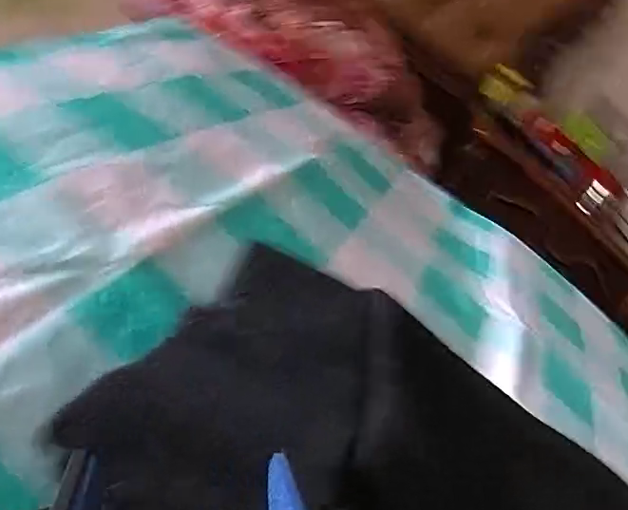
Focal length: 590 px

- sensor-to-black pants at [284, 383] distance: 8.3 inches
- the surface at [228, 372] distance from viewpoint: 8.1 inches
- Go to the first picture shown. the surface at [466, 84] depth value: 53.9 inches
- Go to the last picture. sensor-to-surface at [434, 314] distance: 15.2 inches
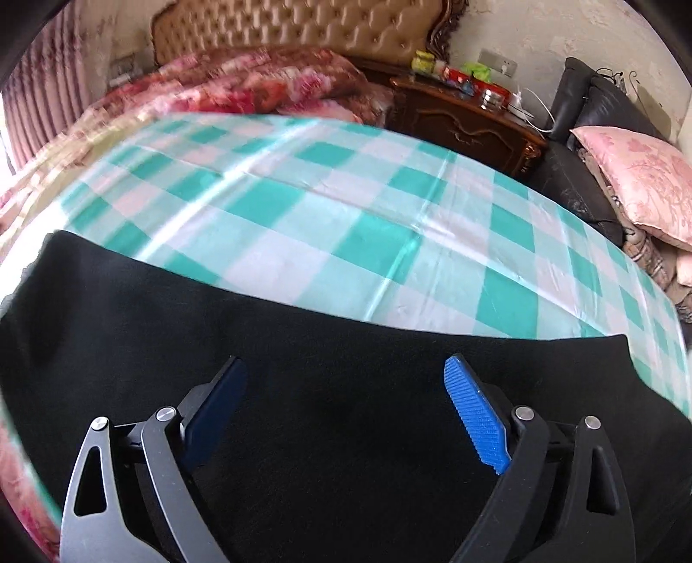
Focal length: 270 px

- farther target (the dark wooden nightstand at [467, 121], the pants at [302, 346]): The dark wooden nightstand
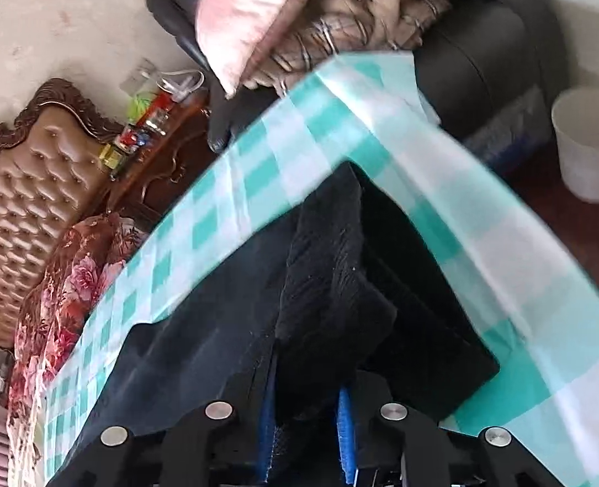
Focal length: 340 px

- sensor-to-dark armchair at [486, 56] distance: 20.4 inches
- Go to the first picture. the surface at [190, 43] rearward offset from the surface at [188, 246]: 10.5 inches
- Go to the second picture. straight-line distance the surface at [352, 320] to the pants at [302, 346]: 1.2 inches
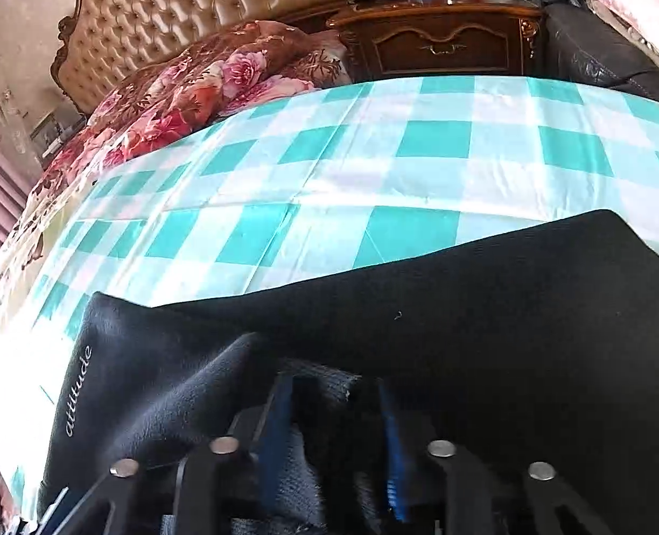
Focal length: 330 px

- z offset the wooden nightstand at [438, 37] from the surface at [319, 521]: 22.6 inches
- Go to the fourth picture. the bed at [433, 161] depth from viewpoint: 8.6 inches
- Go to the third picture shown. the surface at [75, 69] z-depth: 42.0 inches
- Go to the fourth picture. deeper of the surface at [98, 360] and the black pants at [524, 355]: The surface at [98, 360]
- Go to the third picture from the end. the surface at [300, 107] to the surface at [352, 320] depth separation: 20.1 inches
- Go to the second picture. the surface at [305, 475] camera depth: 3.9 inches
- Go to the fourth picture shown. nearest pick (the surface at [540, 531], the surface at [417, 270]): The surface at [540, 531]
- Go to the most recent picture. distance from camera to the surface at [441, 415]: 4.2 inches
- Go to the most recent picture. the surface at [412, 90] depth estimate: 11.6 inches
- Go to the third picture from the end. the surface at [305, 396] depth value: 4.8 inches
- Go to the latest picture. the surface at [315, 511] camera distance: 3.6 inches
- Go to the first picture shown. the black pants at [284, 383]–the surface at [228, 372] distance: 0.8 inches
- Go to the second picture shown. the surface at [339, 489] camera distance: 3.8 inches
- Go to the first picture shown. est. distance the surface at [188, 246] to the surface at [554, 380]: 11.4 inches
